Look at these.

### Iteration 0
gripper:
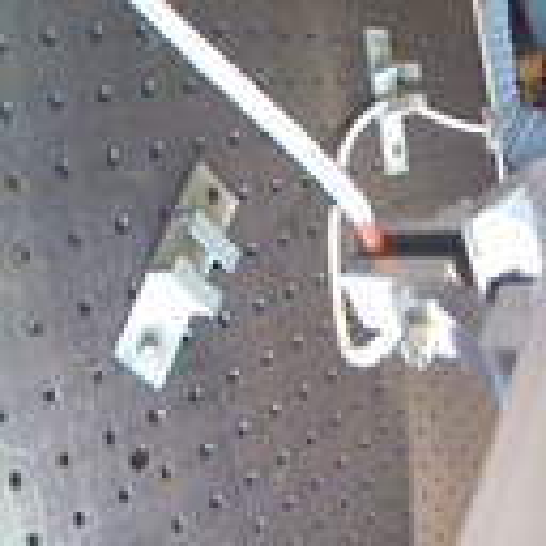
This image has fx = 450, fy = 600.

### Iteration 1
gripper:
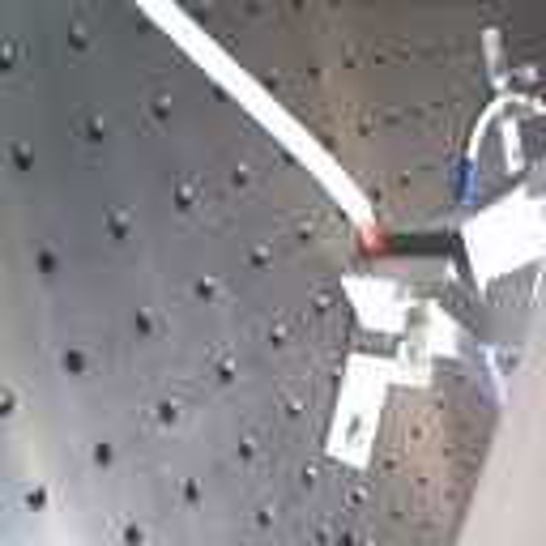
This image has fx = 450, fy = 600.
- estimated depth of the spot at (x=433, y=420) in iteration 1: 23.4 centimeters
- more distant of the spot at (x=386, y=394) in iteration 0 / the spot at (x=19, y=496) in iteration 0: the spot at (x=386, y=394) in iteration 0
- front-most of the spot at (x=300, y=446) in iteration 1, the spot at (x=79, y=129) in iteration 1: the spot at (x=79, y=129) in iteration 1
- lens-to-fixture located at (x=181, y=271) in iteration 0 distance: 19.6 centimeters
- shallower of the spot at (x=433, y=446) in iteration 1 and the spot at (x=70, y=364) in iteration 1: the spot at (x=70, y=364) in iteration 1
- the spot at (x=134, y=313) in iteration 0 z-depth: 20.7 centimeters
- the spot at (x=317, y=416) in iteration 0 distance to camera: 28.4 centimeters
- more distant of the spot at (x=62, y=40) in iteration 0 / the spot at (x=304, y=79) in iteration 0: the spot at (x=304, y=79) in iteration 0
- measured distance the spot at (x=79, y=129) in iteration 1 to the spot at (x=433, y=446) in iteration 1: 21.4 centimeters
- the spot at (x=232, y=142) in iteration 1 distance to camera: 16.2 centimeters
